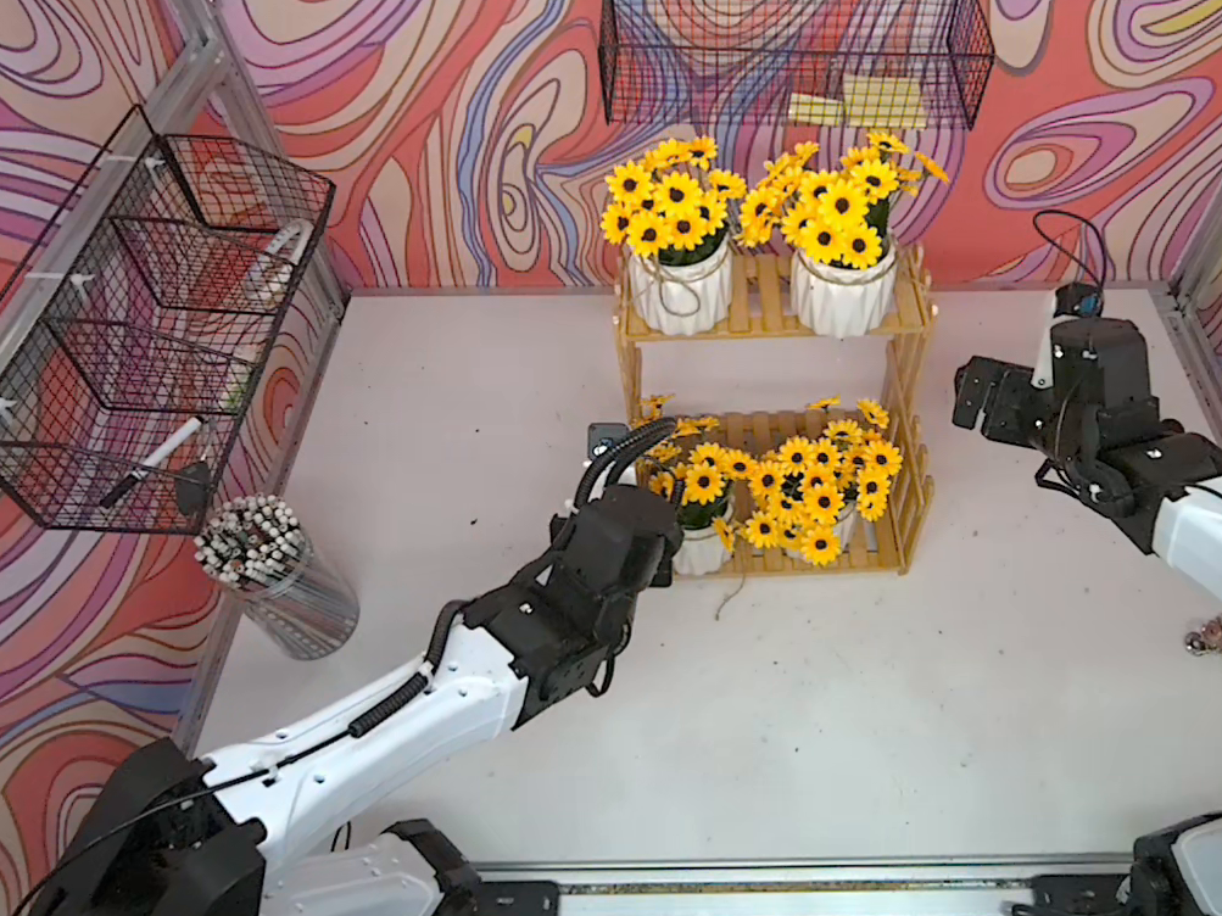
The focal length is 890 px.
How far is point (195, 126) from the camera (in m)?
0.889
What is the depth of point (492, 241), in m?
1.200
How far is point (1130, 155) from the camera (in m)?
1.122
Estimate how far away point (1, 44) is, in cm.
69.5
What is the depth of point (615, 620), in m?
0.645
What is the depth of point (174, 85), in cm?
88.6
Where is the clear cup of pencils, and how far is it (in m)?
(255, 546), 0.771 m
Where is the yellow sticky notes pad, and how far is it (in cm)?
(898, 102), 84.7 cm
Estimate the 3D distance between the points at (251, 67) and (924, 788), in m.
1.033
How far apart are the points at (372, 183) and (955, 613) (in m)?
0.867
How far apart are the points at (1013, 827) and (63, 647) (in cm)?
84.4
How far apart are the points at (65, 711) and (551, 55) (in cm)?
78.4
